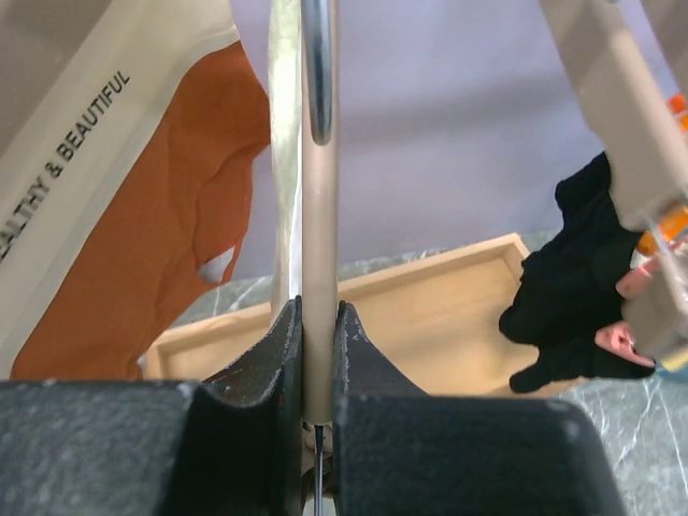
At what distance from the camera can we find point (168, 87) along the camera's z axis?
0.766 feet

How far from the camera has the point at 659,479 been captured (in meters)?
0.553

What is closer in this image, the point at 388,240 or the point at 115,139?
the point at 115,139

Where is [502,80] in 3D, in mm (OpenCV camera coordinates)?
(168, -190, 440)

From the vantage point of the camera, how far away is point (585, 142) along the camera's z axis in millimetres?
559

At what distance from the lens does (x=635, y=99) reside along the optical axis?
0.152 meters

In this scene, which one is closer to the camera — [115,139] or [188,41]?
[115,139]

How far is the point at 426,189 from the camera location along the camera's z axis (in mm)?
570

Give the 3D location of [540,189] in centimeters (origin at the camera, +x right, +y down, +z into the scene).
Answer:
(29.8, -10.7, 63.2)

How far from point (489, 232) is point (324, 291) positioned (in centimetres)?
64.6

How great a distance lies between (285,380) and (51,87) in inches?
5.61

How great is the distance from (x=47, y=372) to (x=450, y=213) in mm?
545

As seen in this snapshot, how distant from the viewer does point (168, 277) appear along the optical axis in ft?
0.993

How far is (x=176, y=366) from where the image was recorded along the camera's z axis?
0.559 meters

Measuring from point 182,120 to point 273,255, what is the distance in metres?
0.355

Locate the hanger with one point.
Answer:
(317, 247)

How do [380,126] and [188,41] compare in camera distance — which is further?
[380,126]

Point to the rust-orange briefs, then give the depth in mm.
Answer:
(162, 215), 264 mm

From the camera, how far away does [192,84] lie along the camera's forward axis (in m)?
0.254
